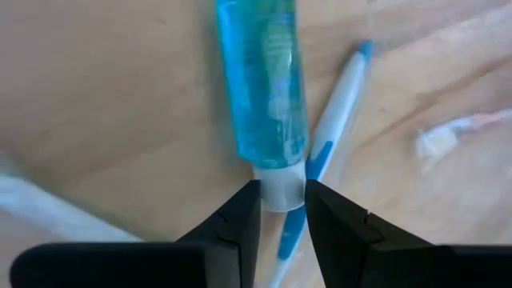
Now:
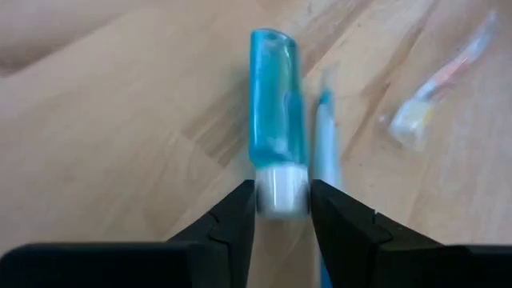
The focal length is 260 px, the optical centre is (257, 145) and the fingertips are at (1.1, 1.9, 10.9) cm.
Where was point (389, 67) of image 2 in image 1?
[450, 86]
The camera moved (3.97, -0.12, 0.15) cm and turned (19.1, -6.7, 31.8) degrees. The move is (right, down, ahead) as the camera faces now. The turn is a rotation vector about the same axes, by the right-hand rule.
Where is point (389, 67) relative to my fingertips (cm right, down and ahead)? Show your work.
Match in image 1: (450, 86)
Lens distortion: small
Corrected for the turn = (450, 86) rotated by (-19.1, 6.7, -31.8) degrees = (442, 67)
Parallax in x = 442 − 389 = 53 px
Pixels from centre = 442 − 257 = 185 px
Depth = (focal length × move right − pixels from centre × move ahead) ÷ parallax = (260 × 3.97 − 185 × 0.15) ÷ 53 = (1032.2 − 27.75) ÷ 53 = 1004.45 ÷ 53 = 19.0 cm
Right of the camera = (x − centre x) × depth ÷ focal length = (389 − 257) × 19.0 ÷ 260 = 9.6 cm
Down from the camera = (y − centre y) × depth ÷ focal length = (67 − 145) × 19.0 ÷ 260 = -5.7 cm
From the fingertips = (right, down, depth) − fingertips = (9.6, -5.7, 19.0) − (1.1, 1.9, 10.9) = (8.5, -7.6, 8.1) cm
Would the fingertips close on that exact spot? no
